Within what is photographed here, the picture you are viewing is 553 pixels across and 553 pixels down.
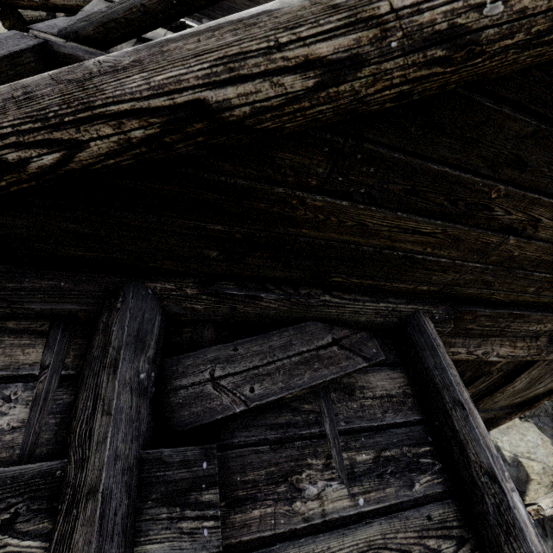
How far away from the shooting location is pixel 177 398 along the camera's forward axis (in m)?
1.54

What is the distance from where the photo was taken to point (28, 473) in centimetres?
116

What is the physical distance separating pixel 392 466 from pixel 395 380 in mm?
585

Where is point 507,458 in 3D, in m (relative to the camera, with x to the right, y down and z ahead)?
(6.88, 5.41, 8.23)

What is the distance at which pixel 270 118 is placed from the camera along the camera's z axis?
0.95m

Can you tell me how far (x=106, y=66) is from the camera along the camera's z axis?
0.90 metres

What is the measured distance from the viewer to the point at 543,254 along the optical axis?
2166mm

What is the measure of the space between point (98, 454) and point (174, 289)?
890 mm

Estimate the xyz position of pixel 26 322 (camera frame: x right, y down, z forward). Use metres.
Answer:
(-1.42, 0.26, 1.57)

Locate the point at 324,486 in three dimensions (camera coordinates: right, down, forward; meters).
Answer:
(0.28, 1.21, 1.59)

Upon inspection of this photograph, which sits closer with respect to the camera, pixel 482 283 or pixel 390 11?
pixel 390 11

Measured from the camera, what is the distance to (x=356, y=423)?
186 cm

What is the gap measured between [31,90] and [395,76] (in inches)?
47.2

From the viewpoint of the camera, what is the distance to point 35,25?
168 inches

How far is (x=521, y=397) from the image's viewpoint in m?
5.21

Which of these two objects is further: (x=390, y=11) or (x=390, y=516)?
(x=390, y=516)

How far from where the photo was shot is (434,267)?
2102 millimetres

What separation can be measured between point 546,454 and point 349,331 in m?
11.7

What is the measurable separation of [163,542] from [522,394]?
6263 millimetres

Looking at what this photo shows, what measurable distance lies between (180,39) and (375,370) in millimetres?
2234

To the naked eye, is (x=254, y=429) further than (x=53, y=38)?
No

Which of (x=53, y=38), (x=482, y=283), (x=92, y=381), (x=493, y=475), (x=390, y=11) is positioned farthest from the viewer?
(x=53, y=38)

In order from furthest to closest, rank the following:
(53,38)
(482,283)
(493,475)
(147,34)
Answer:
1. (147,34)
2. (53,38)
3. (482,283)
4. (493,475)
